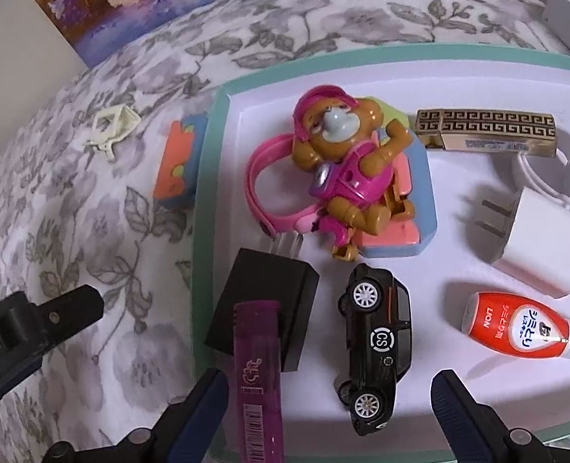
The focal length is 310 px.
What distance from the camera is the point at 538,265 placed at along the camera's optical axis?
0.104m

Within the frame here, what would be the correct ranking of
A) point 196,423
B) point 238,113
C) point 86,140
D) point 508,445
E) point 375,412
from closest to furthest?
point 508,445, point 196,423, point 375,412, point 238,113, point 86,140

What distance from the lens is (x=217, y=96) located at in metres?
0.199

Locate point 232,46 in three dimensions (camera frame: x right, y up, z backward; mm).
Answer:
(-57, 187, -272)

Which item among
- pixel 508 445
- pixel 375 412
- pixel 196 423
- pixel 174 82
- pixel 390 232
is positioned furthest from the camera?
pixel 174 82

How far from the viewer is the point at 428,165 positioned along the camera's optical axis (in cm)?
14.9

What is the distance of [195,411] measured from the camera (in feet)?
0.259

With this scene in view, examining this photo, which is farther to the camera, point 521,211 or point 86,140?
point 86,140

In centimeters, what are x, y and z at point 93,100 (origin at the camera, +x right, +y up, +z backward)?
(-27.2, 19.5, -35.5)

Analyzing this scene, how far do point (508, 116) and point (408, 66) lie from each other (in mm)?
81

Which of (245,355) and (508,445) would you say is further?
(245,355)

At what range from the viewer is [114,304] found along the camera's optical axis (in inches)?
8.18

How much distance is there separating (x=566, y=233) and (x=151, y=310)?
0.799 feet

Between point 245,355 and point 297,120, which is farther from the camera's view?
point 297,120

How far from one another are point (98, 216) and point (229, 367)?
0.193m

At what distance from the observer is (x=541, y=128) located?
0.112 m

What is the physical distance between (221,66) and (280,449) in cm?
29.7

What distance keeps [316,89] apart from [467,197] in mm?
97

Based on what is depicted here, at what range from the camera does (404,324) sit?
11.6cm

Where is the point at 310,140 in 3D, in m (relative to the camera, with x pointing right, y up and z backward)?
(0.011, 0.042, -0.140)

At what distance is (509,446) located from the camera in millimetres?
50

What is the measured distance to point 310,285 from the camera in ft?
0.474

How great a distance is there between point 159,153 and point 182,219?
77mm
